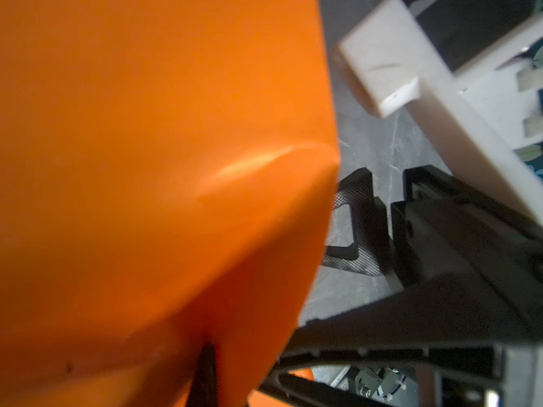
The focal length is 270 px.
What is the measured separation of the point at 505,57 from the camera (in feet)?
0.306

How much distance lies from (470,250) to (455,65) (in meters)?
0.053

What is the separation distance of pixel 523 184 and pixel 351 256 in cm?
9.5

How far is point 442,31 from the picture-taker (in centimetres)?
9.4

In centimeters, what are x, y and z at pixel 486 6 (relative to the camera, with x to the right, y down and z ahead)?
(5.9, -5.3, 9.1)

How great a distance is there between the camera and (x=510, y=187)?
0.098 meters

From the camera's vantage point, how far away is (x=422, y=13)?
0.305 ft

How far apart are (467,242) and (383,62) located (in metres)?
0.059

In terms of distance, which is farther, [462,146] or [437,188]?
[437,188]

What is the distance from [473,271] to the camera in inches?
3.49

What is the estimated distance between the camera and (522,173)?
0.321 feet

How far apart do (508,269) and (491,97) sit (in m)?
0.052

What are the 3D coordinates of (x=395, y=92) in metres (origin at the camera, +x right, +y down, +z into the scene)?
(0.039, -0.034, 0.097)

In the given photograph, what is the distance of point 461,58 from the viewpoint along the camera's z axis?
9.5 centimetres

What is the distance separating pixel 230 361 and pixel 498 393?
0.208 ft

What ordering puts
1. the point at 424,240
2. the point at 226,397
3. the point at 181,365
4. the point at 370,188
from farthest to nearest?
the point at 370,188 > the point at 424,240 > the point at 181,365 > the point at 226,397

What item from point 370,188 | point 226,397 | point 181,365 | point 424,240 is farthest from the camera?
point 370,188

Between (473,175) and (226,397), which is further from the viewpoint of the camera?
(473,175)

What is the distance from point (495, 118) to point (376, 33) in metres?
0.047

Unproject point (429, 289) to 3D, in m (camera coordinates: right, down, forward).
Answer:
(0.044, 0.023, 0.087)

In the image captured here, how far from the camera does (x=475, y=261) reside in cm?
9.0

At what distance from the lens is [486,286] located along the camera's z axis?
0.270 ft

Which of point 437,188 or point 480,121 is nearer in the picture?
point 480,121
